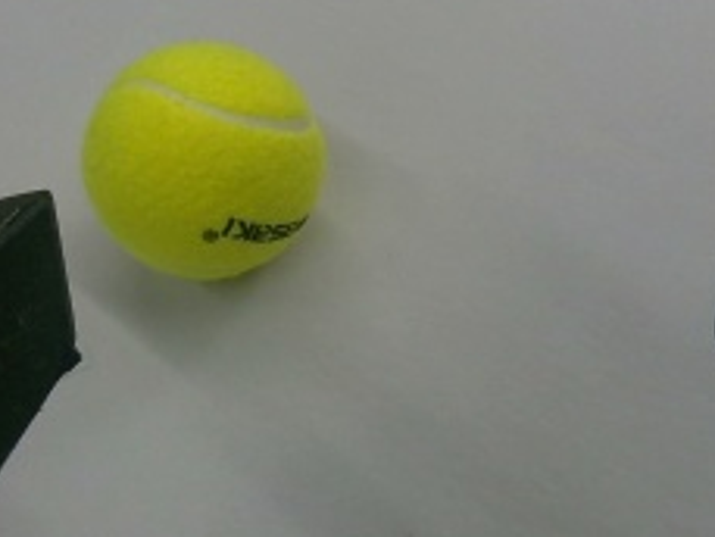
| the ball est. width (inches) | 2.5 |
